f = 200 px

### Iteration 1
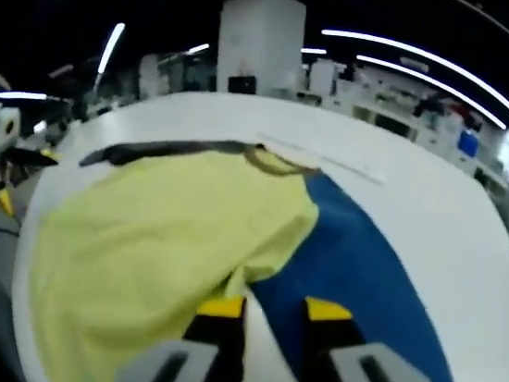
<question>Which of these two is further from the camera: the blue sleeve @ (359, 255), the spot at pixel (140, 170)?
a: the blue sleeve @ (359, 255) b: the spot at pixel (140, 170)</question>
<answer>b: the spot at pixel (140, 170)</answer>
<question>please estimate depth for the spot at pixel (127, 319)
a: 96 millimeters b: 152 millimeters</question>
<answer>a: 96 millimeters</answer>

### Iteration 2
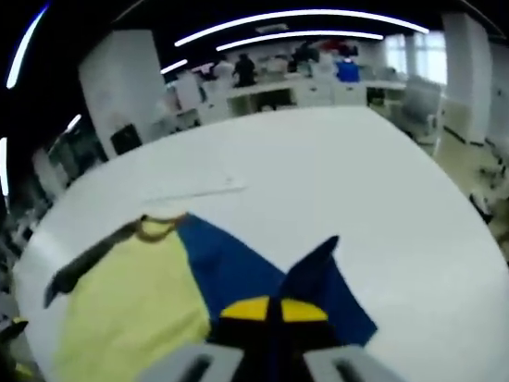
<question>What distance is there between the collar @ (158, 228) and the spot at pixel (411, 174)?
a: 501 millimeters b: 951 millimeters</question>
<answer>a: 501 millimeters</answer>
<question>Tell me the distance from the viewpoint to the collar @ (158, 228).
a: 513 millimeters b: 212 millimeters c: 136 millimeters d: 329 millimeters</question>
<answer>d: 329 millimeters</answer>
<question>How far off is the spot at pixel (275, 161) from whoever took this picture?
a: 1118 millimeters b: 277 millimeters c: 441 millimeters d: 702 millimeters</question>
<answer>c: 441 millimeters</answer>
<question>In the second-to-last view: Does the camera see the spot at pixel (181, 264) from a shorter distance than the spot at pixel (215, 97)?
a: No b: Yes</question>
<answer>b: Yes</answer>

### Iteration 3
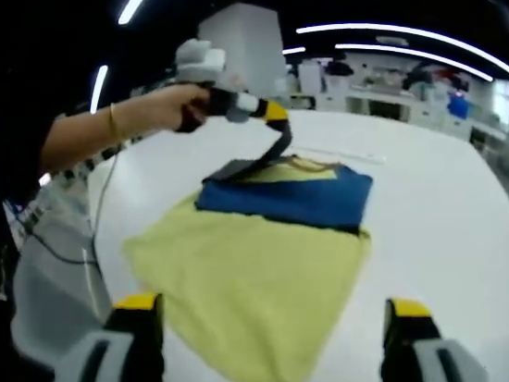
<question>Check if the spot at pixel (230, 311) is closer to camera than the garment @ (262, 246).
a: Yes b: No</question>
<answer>a: Yes</answer>

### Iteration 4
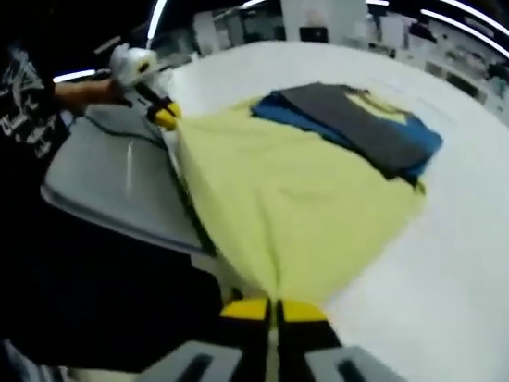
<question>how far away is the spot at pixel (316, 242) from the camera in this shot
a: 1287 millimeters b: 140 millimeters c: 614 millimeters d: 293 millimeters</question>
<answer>b: 140 millimeters</answer>
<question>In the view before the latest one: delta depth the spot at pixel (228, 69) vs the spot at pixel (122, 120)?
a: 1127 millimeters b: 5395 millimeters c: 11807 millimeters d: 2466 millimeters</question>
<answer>d: 2466 millimeters</answer>
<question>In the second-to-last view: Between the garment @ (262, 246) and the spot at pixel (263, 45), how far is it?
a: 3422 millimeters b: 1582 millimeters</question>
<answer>a: 3422 millimeters</answer>
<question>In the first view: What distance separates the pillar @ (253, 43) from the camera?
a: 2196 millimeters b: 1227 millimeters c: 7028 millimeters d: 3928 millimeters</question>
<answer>a: 2196 millimeters</answer>
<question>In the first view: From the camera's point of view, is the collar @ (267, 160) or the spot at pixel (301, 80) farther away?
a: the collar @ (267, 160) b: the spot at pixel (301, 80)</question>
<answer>b: the spot at pixel (301, 80)</answer>
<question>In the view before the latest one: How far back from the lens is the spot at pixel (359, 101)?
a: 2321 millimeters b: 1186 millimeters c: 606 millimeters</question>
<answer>a: 2321 millimeters</answer>
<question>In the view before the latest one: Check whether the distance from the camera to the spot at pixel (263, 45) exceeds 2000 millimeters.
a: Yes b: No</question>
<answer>a: Yes</answer>
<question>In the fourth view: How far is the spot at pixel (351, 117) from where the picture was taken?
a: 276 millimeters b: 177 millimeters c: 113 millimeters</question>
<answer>a: 276 millimeters</answer>
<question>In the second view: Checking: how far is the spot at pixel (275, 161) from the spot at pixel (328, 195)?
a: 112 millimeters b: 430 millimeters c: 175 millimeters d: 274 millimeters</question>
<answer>c: 175 millimeters</answer>
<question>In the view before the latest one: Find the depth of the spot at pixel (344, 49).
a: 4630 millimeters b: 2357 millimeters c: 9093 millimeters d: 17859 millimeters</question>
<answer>a: 4630 millimeters</answer>
